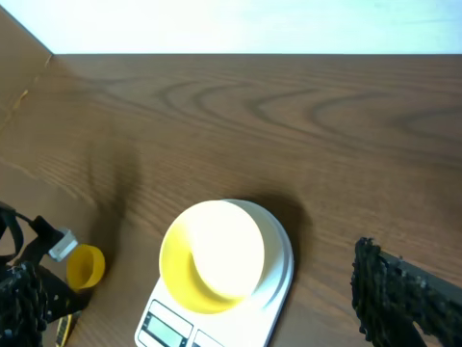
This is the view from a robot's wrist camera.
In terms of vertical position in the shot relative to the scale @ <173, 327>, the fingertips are further up.
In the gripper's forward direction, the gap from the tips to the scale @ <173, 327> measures 8 in.
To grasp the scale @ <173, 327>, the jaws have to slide left.
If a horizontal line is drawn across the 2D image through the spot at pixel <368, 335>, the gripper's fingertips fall above it.
